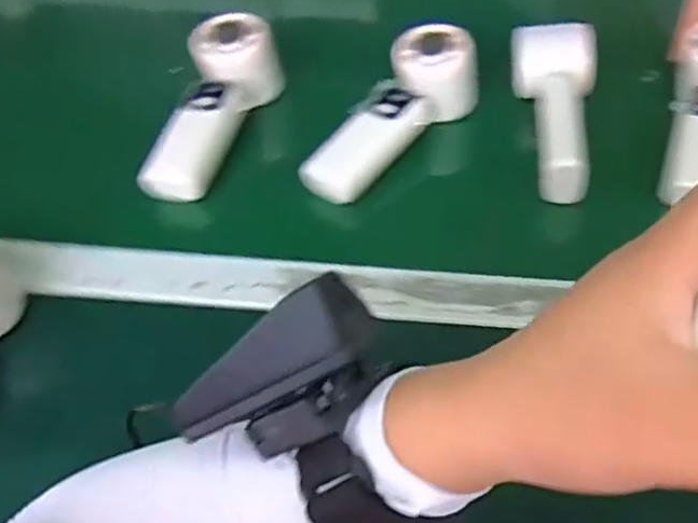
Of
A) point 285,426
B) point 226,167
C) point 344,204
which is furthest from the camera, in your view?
point 226,167

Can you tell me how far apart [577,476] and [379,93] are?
0.414 m

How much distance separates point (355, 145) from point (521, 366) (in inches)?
13.53

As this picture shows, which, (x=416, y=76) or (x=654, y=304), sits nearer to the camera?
(x=654, y=304)

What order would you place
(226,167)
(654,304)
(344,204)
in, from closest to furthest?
(654,304) < (344,204) < (226,167)

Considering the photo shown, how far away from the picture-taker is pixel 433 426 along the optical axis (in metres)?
0.212

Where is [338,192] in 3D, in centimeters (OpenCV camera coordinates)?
(-0.4, -4.9, 51.9)

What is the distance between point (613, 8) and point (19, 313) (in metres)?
0.591

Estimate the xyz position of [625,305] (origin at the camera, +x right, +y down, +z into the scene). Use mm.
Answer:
(78, 12, 184)

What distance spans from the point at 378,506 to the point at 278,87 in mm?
458

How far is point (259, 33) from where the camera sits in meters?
0.585

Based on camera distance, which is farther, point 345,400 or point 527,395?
point 345,400

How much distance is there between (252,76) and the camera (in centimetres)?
58.6

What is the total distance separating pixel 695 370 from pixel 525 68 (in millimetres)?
429

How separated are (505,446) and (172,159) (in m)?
0.403

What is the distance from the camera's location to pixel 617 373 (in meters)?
0.181

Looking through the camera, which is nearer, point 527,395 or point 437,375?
point 527,395

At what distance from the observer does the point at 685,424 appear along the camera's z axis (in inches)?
6.76

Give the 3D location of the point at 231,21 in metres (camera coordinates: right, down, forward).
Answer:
(-0.089, -0.193, 0.604)

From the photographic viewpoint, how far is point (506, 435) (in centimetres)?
19.9

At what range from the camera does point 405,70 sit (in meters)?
0.544

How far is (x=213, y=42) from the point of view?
0.595m

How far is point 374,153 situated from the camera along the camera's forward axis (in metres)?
0.526
